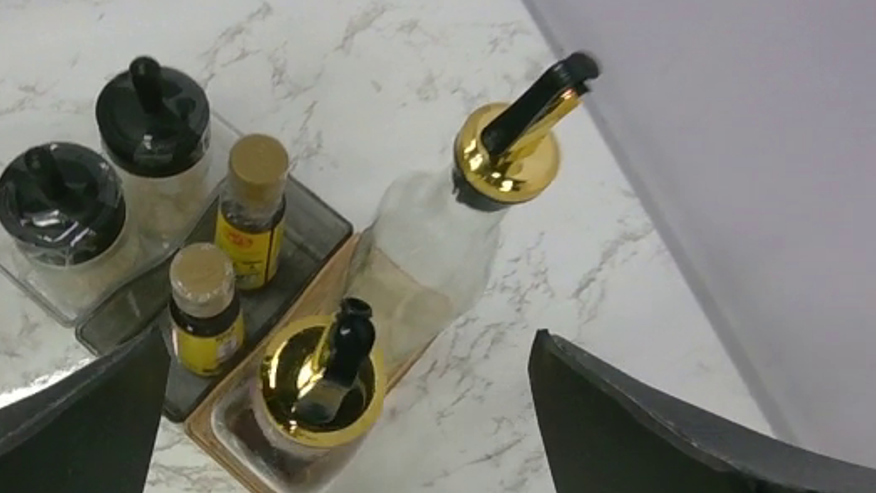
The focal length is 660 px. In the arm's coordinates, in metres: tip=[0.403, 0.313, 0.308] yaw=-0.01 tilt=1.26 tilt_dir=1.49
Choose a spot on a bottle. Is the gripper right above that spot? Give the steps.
Bottle: at (250, 220)
Where the gripper would land: (262, 455)
Offset right in the picture ≈ -0.015 m
Offset up in the picture ≈ 0.117 m
Picture right, in the arm's axes = (cos(yaw), sin(yaw)) = (cos(-0.01), sin(-0.01)) = (1.000, -0.010)
Picture up, in the arm's axes = (-sin(yaw), cos(yaw)) = (0.010, 1.000)
Move = offset right × picture right + offset up × picture up = -0.015 × (1.000, -0.010) + 0.117 × (0.010, 1.000) = (-0.014, 0.117) m
New position = tip + move = (0.403, 0.313) + (-0.014, 0.117) = (0.389, 0.430) m
Length of the move = √((-0.014)² + 0.117²) = 0.118 m
Lined up (within 0.02 m)? 0.118 ≥ 0.02, so no
